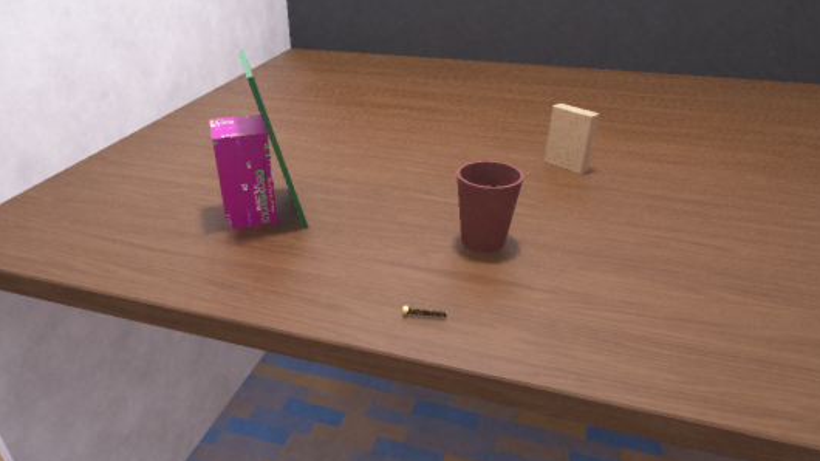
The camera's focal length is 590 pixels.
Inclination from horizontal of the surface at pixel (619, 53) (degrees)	90°
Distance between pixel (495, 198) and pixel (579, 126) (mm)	250 millimetres
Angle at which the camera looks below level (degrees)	29°
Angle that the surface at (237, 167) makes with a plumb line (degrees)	0°
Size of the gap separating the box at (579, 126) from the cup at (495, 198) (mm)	191 millimetres
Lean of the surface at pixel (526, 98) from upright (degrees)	90°
